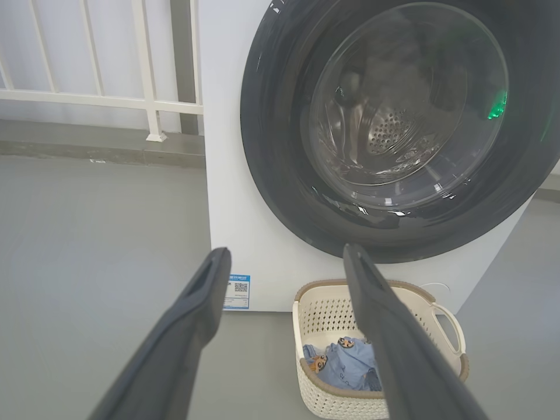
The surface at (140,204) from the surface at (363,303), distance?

40.0 inches

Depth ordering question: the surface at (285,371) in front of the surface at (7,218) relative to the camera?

Yes

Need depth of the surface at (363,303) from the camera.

3.4 inches

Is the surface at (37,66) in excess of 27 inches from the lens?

Yes

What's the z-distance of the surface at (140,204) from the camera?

38.4 inches

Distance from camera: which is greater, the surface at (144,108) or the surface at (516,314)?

The surface at (144,108)

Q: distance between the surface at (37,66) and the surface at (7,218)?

23.3 inches

